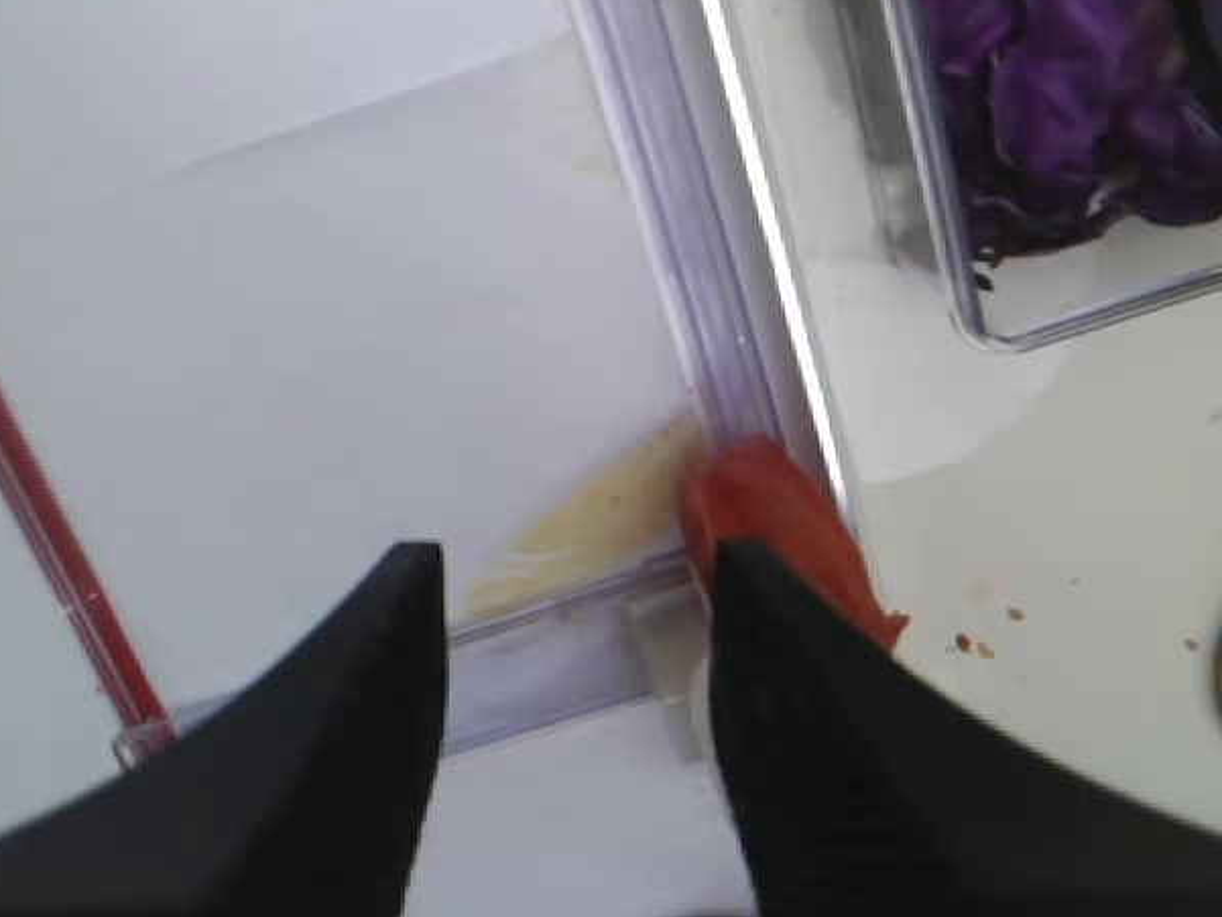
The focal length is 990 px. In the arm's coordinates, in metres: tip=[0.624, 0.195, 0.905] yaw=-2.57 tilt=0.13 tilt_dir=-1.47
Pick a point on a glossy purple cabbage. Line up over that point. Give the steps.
Glossy purple cabbage: pixel (1080, 100)
Going straight down, the gripper lands at: (542, 371)
Offset right in the picture ~ 0.107 m
Offset up in the picture ~ 0.061 m
Picture right, in the arm's axes = (cos(yaw), sin(yaw)) = (cos(-2.57), sin(-2.57)) = (-0.841, -0.541)
Picture up, in the arm's axes = (-sin(yaw), cos(yaw)) = (0.541, -0.841)
Move = offset right * picture right + offset up * picture up = 0.107 * (-0.841, -0.541) + 0.061 * (0.541, -0.841) = (-0.057, -0.109) m
Goal = tip + move = (0.624, 0.195) + (-0.057, -0.109) = (0.567, 0.086) m
Length of the move = sqrt((-0.057)**2 + (-0.109)**2) = 0.123 m
Lined up already (within 0.02 m)? 0.123 >= 0.02, so no
